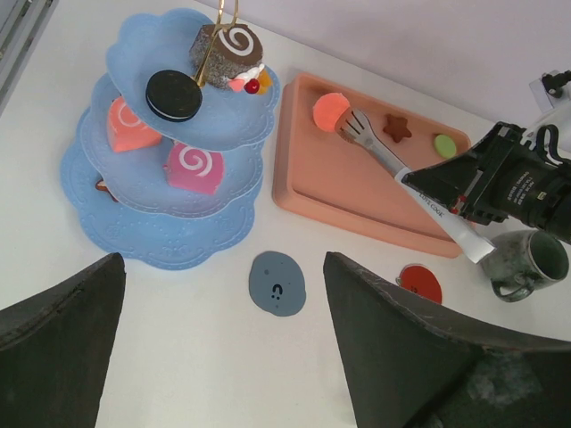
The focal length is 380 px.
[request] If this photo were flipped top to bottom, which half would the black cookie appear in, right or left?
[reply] left
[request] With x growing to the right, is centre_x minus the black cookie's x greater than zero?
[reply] yes
